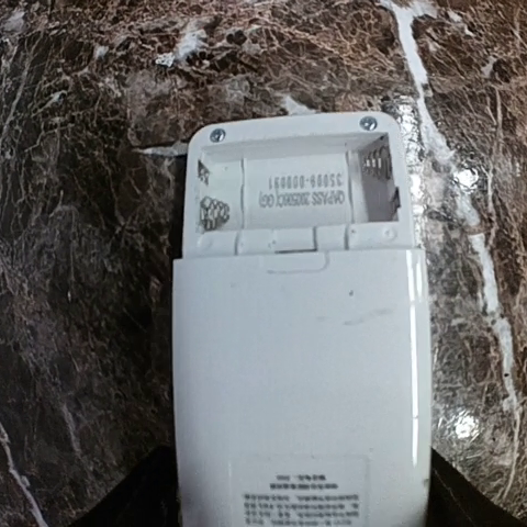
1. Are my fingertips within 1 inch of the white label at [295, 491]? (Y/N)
Y
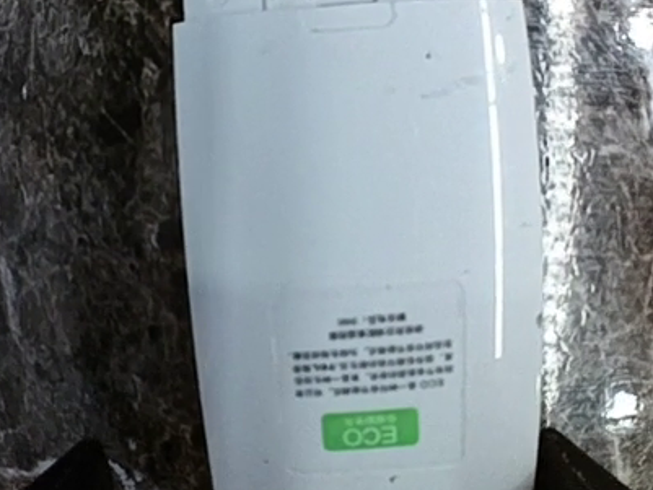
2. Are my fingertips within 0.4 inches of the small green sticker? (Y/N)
N
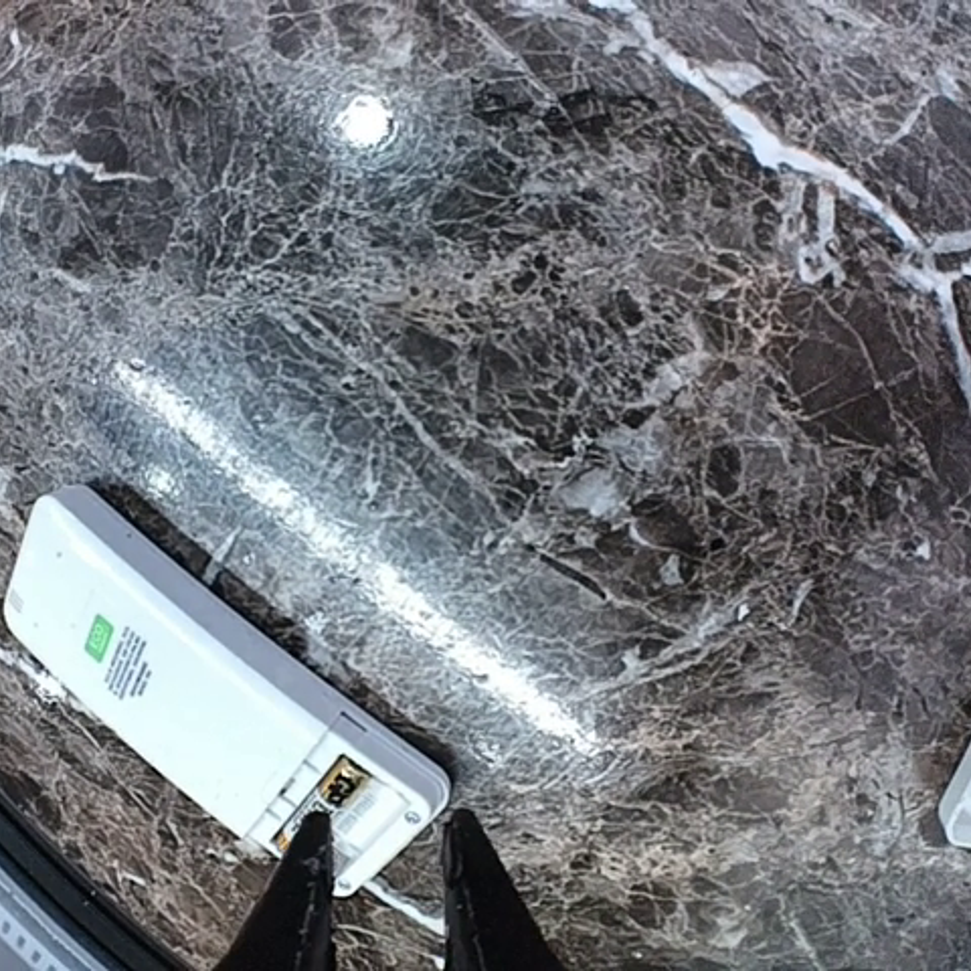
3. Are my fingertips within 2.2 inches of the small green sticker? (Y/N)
N
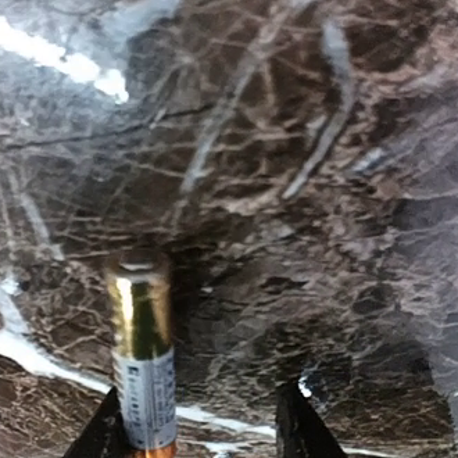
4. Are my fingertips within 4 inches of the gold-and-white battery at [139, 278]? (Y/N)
Y
